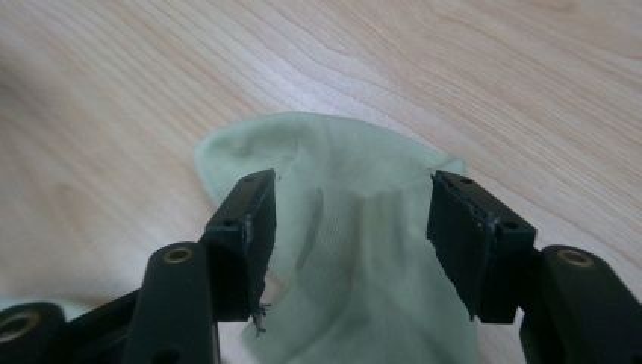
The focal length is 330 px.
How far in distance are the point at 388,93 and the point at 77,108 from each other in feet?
0.462

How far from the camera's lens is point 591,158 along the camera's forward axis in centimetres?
13.8

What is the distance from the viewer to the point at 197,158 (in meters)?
0.139

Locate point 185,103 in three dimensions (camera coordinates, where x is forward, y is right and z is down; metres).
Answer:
(0.148, -0.061, -0.035)

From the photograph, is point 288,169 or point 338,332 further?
point 288,169

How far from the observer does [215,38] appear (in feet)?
0.522

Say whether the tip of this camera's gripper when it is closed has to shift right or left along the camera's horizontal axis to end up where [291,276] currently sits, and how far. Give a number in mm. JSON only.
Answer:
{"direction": "left", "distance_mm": 19}

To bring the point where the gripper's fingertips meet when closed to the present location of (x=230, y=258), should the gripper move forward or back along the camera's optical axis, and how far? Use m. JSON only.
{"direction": "back", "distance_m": 0.044}

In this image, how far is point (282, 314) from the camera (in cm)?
11.2

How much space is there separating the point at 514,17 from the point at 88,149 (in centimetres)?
20.8

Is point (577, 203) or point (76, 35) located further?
point (76, 35)

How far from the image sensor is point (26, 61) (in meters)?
0.157

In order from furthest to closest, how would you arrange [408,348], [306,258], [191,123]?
[191,123], [306,258], [408,348]

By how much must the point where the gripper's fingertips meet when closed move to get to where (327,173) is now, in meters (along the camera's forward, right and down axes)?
(0.008, -0.006, -0.009)

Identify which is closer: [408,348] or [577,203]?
[408,348]

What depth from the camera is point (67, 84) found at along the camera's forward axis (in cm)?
15.3

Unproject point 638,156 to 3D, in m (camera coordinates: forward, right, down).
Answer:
(0.138, 0.134, -0.010)

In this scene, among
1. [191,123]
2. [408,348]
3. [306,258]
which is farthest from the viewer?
[191,123]

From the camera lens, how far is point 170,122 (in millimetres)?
145

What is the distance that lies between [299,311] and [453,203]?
0.063 meters

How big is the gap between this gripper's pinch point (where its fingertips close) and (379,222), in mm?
14

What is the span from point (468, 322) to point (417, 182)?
0.048m

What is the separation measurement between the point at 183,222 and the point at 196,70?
72 mm

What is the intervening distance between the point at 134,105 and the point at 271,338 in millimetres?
118

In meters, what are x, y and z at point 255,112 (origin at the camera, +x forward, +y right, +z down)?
(0.146, -0.029, -0.030)

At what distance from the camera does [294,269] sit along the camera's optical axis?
116 mm

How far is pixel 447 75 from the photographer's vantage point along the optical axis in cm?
15.1
